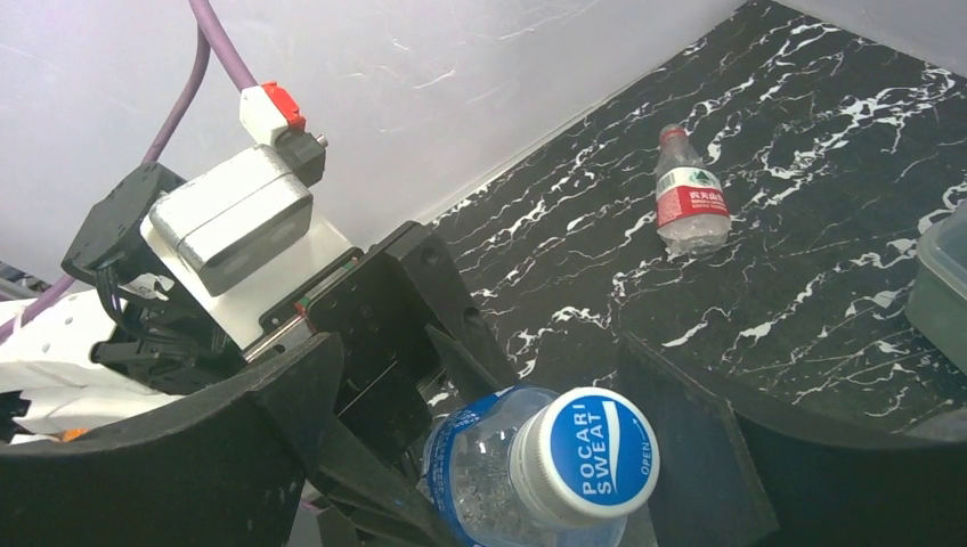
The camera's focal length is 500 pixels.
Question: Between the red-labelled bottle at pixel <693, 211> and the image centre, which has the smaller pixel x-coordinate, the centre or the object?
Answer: the centre

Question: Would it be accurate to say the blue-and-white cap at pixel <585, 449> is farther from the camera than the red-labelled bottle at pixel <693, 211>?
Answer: no

